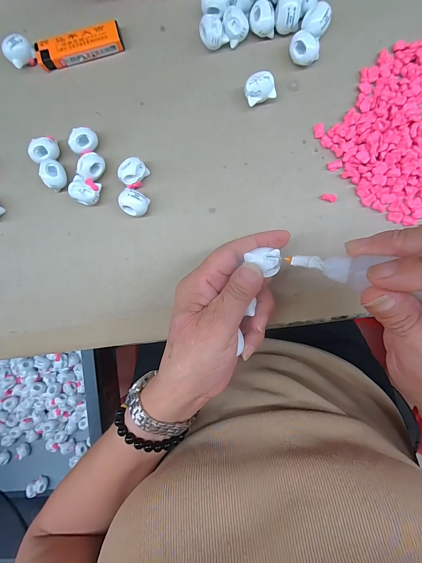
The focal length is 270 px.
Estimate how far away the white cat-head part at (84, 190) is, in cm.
25.3
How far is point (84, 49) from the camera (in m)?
0.247
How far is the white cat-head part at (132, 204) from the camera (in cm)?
24.9
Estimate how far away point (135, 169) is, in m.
0.239
